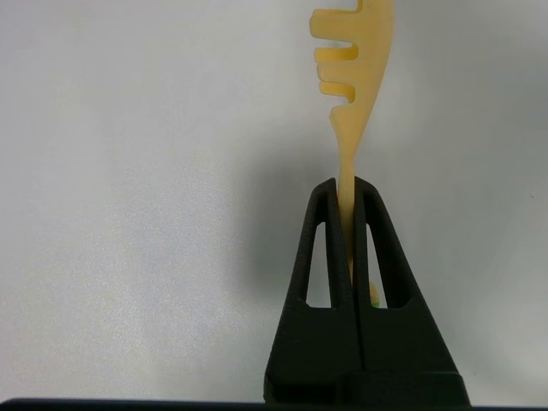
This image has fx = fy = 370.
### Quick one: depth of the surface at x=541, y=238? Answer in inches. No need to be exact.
6 in.

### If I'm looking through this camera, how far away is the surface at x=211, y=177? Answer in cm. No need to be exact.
15 cm.

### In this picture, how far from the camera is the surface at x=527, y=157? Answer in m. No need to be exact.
0.15 m.

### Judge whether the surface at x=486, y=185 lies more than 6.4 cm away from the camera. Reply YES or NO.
YES.

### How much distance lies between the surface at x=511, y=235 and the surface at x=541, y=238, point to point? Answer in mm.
13 mm.

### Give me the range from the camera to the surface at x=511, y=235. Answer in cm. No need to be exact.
15 cm.

